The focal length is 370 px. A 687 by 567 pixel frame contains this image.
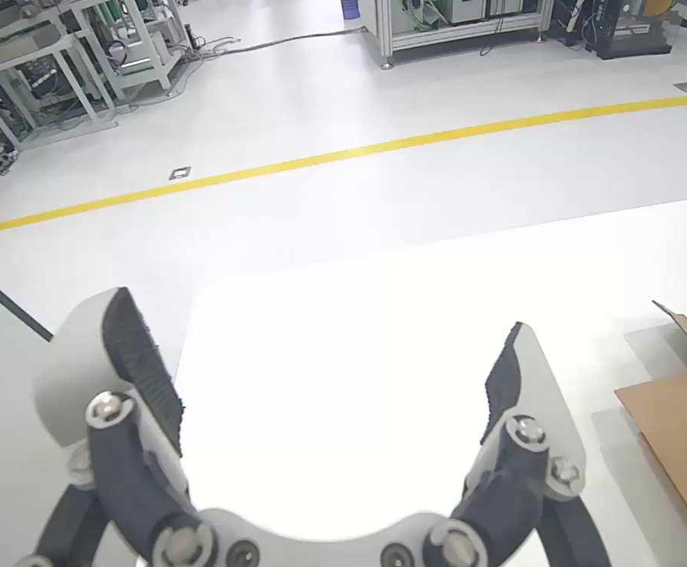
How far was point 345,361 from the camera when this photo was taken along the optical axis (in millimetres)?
370

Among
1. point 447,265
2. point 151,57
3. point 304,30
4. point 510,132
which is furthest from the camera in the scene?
point 304,30

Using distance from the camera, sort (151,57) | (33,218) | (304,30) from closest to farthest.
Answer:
(33,218)
(151,57)
(304,30)

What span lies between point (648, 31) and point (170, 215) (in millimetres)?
3087

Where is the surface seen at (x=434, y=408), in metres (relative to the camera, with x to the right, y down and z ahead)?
(0.082, 0.112, 0.327)

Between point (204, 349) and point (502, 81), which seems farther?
point (502, 81)

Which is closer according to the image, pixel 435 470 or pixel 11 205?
pixel 435 470

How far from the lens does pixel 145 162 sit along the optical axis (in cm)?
234.4

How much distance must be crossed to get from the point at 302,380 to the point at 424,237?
3.963ft

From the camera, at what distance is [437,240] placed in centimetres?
145.3

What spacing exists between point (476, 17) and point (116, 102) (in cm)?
301.5

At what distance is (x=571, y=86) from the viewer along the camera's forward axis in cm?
213.9

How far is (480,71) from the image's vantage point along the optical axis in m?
2.427

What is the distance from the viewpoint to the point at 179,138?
8.160 ft

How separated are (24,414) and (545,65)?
3.007 metres

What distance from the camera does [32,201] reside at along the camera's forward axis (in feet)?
7.486

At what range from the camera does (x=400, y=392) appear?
341 mm

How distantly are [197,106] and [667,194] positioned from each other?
2.972 metres

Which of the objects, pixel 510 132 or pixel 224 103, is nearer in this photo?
pixel 510 132

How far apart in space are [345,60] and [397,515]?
3.310m

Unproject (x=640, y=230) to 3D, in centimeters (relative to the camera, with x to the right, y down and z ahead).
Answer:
(34.8, -6.2, 43.7)

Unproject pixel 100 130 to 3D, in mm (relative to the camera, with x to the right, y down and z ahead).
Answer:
(-2006, -1274, 2886)

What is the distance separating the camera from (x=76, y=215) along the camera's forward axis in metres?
2.059
